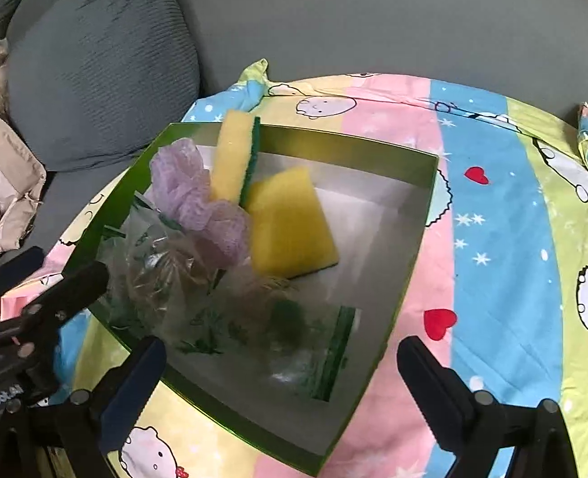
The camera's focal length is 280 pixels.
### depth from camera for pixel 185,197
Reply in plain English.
About 7.1 inches from the camera.

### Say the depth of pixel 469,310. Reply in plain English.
It's roughly 6.8 inches from the lens.

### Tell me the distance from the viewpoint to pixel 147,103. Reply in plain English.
About 12.3 inches from the camera.

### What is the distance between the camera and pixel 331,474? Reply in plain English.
Roughly 5.4 inches from the viewpoint.

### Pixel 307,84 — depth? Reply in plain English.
The depth is 14.6 inches.

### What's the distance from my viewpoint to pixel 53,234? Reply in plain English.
The camera is 13.2 inches from pixel 53,234.

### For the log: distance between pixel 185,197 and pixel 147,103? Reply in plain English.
Somewhere around 9.7 inches.

